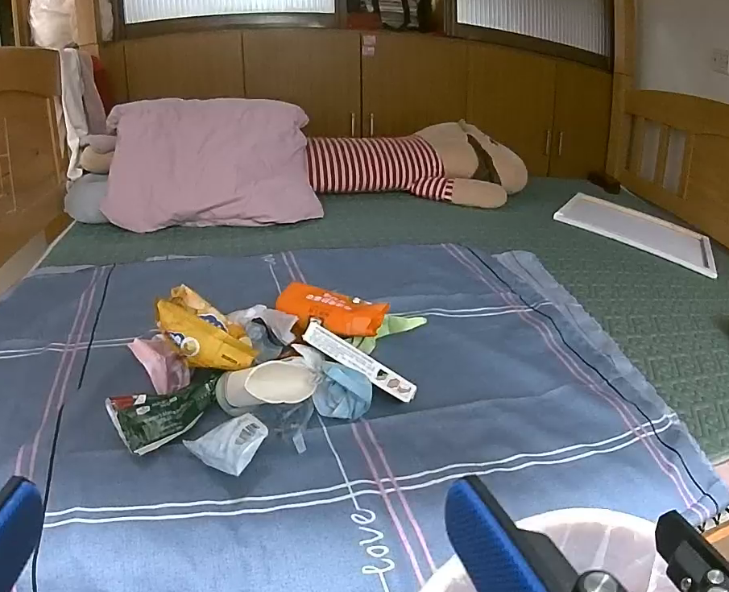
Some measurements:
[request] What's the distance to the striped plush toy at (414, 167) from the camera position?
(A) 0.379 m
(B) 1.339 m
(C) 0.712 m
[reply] B
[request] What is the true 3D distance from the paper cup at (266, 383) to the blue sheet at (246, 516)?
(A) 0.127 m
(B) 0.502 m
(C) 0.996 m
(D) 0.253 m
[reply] A
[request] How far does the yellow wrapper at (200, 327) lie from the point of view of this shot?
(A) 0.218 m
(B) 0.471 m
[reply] B
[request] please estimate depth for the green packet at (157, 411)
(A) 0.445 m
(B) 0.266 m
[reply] A
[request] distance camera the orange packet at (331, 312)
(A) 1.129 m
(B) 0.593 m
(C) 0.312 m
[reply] B
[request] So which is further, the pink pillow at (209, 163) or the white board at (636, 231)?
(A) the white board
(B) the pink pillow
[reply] A
